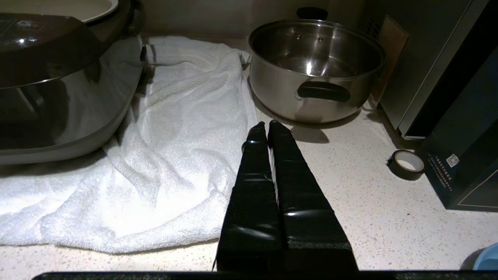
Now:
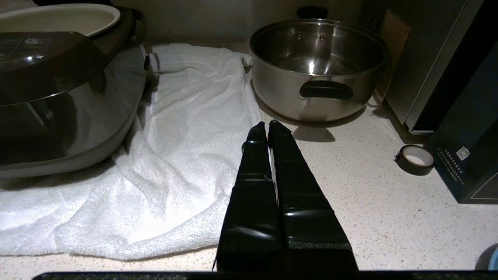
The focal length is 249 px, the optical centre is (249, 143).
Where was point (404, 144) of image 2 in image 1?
[396, 148]
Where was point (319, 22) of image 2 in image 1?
[318, 24]
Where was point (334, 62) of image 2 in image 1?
[332, 64]
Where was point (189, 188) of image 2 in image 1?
[181, 182]
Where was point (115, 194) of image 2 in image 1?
[105, 186]
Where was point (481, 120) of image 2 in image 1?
[471, 129]
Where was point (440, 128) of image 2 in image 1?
[432, 135]
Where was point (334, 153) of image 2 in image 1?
[327, 154]
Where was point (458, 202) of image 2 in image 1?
[446, 208]
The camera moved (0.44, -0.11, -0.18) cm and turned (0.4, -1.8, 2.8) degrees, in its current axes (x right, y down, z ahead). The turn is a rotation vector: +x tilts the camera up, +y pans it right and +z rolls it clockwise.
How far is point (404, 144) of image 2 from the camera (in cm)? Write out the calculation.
Same point in image 1: (396, 148)
Lens distortion: small
With the camera's turn undone = (396, 148) rotated by (-0.4, 1.8, -2.8) degrees = (407, 142)
Shift in x = 407 - 404 = 3 px, too small to triangulate
Depth ≈ 43.9 cm
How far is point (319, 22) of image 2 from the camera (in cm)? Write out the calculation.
Same point in image 1: (318, 24)
Lens distortion: small
With the camera's turn undone = (318, 24) rotated by (-0.4, 1.8, -2.8) degrees = (320, 22)
Shift in x = 320 - 319 = 1 px, too small to triangulate
Depth ≈ 54.9 cm
